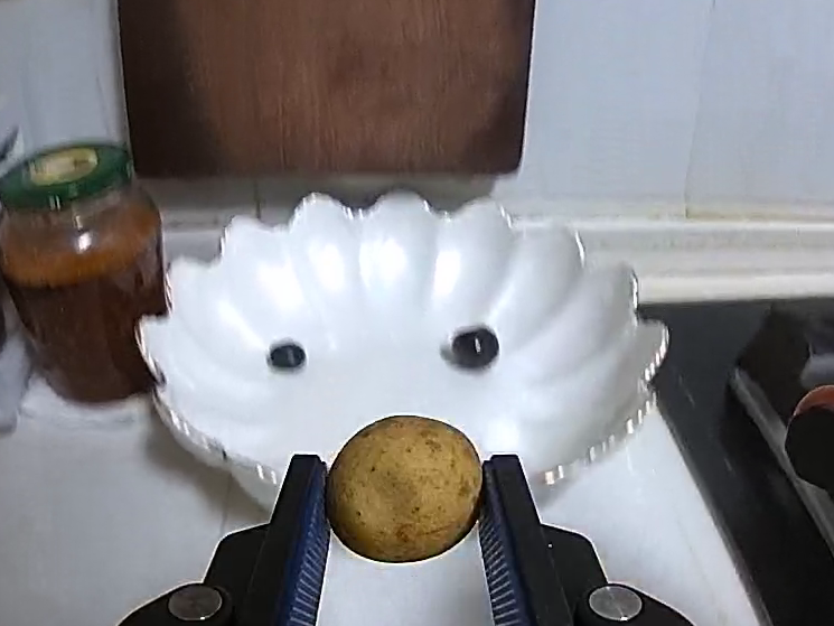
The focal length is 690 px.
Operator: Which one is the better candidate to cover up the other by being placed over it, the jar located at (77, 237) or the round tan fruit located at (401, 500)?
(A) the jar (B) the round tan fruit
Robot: (A)
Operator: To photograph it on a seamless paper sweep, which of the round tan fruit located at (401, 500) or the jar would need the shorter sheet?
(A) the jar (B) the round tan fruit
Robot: (B)
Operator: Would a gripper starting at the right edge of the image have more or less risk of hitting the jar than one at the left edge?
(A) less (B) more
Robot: (A)
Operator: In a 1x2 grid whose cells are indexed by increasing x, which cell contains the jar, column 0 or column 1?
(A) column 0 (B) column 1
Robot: (A)
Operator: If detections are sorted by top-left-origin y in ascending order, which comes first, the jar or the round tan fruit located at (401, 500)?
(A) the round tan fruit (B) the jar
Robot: (B)
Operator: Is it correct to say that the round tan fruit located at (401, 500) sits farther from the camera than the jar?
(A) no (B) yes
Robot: (A)
